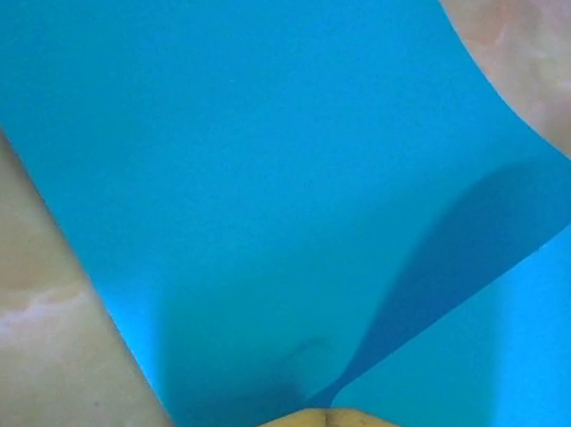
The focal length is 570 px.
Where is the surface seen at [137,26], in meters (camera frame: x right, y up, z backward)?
(-0.026, 0.033, -0.100)

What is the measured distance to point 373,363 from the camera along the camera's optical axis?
98mm

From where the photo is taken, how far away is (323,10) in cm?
11.3

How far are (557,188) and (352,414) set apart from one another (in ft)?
0.23

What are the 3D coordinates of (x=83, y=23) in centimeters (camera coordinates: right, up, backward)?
(-3.4, 3.2, -9.8)

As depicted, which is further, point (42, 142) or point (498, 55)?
point (498, 55)

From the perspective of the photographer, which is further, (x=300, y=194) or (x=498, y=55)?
(x=498, y=55)

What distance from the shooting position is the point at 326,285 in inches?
3.94

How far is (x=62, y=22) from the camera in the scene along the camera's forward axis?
3.83 inches

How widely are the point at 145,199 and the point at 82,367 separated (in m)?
0.03

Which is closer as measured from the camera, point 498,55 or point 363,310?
point 363,310

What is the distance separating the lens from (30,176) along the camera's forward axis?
0.09 meters

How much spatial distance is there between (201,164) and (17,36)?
0.118ft

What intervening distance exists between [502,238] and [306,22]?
0.06 m

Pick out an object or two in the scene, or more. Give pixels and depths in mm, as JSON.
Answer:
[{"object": "sheet", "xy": [293, 142], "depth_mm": 105}]

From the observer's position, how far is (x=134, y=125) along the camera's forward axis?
0.317 ft

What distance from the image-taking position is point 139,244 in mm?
93

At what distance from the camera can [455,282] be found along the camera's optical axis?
0.11 metres
